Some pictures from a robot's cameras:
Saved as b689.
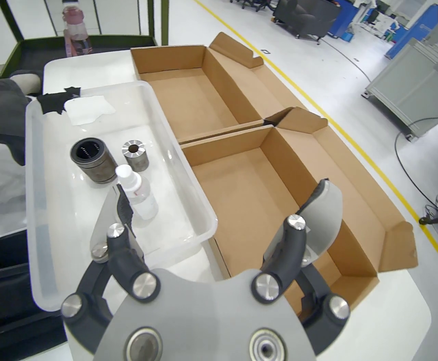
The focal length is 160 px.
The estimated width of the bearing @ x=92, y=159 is 5.1 cm.
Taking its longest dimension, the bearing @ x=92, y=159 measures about 8.2 cm.
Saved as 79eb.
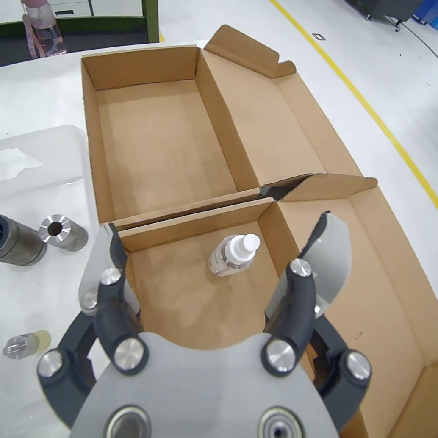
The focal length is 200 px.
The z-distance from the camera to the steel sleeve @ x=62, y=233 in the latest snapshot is 24.3 cm.
